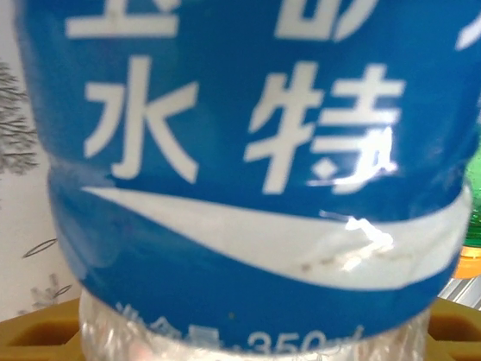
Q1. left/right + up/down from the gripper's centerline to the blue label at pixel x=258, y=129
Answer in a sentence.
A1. Translate 0.1cm to the right and 5.7cm up.

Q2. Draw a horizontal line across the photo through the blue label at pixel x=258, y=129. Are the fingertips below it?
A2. Yes.

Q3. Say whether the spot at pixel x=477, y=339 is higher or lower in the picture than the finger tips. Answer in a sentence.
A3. The spot at pixel x=477, y=339 is lower in the picture.

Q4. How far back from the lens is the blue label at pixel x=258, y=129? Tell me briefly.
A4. Approximately 4.6cm.

